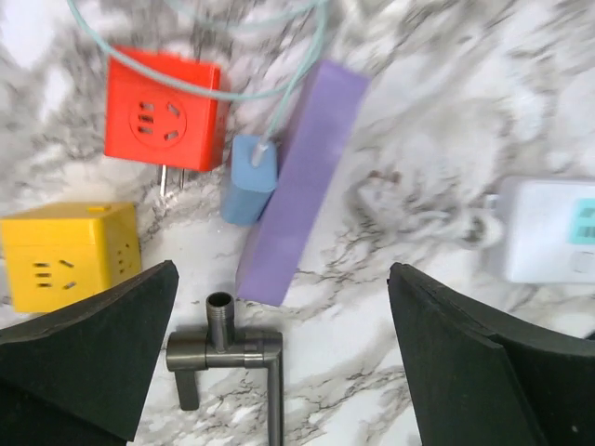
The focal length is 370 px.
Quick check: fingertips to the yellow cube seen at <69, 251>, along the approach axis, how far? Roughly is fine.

4 cm ahead.

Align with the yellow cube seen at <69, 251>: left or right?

Left for the yellow cube seen at <69, 251>.

